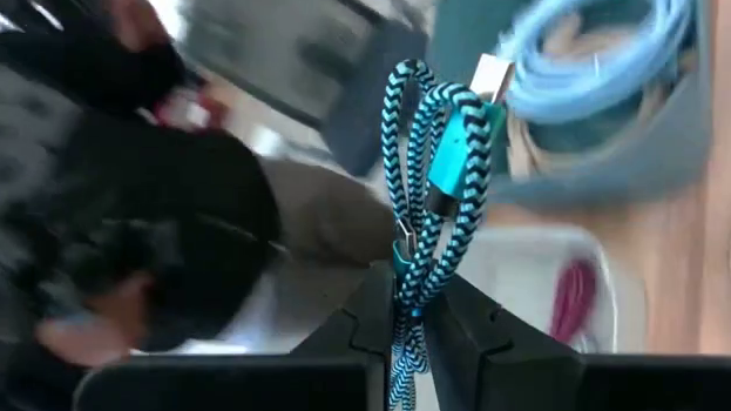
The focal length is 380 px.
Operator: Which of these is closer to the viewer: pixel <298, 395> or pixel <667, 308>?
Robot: pixel <298, 395>
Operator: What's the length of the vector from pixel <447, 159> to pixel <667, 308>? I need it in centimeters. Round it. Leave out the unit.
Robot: 27
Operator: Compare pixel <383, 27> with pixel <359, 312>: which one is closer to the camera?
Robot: pixel <359, 312>
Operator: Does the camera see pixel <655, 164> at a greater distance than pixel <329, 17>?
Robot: No
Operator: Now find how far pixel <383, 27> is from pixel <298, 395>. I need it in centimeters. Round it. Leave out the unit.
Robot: 151
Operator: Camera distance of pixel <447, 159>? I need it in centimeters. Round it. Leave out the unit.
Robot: 8
